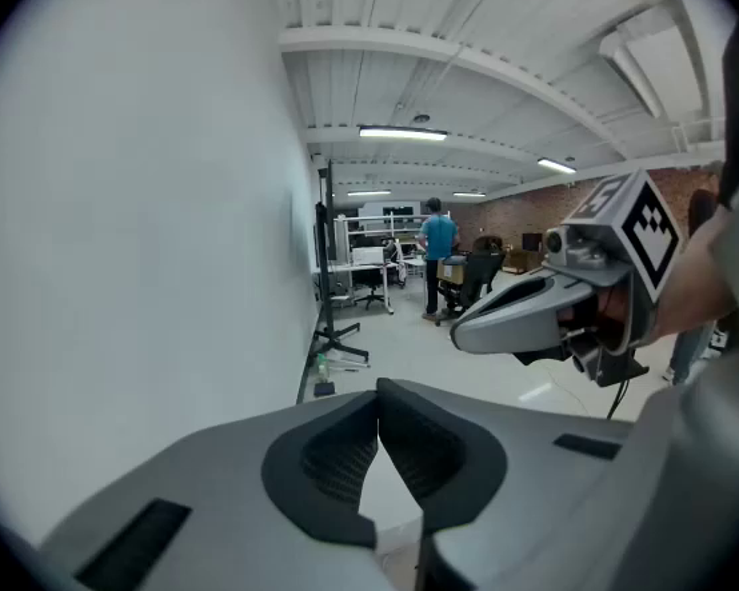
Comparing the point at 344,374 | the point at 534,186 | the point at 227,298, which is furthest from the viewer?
the point at 534,186

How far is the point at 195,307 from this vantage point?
1.498ft

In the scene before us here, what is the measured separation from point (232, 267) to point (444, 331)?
215.8 cm

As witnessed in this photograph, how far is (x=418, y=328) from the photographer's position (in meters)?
2.38

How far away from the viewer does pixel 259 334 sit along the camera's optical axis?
0.85 meters

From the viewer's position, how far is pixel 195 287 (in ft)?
1.52

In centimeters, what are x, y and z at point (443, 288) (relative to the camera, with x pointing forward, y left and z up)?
(219.0, -83.7, 7.2)

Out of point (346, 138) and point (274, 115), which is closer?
point (274, 115)

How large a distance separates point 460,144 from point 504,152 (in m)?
1.14

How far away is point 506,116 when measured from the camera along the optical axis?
202.7cm

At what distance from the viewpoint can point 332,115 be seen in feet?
6.65

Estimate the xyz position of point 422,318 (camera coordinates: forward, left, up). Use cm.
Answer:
(267.4, -71.4, -31.2)

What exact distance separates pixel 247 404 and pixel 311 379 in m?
1.01

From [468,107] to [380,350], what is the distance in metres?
3.35

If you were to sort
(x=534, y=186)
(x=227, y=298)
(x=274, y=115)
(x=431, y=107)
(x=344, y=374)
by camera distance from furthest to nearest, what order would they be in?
(x=534, y=186) → (x=431, y=107) → (x=344, y=374) → (x=274, y=115) → (x=227, y=298)

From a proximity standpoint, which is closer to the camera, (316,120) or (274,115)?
(274,115)

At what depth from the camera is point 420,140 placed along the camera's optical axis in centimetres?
284.4

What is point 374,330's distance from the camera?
95.12 inches

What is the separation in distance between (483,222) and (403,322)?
513.9cm

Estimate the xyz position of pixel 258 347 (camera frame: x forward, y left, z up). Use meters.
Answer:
(0.822, 0.494, -0.235)

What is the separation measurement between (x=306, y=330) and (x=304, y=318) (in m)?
0.12

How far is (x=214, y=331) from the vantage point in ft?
1.74

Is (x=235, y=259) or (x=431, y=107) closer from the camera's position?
(x=235, y=259)
